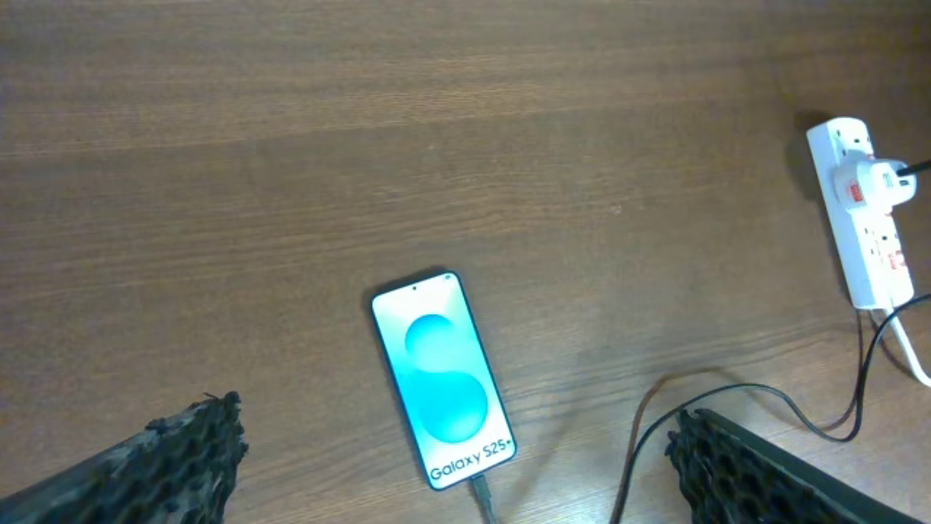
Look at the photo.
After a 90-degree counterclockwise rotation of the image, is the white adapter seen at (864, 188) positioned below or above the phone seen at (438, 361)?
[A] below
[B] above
[B]
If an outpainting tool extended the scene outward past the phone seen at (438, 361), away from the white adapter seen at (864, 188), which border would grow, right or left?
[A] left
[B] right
[A]
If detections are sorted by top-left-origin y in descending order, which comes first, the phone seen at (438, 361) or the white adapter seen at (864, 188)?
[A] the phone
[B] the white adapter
[A]
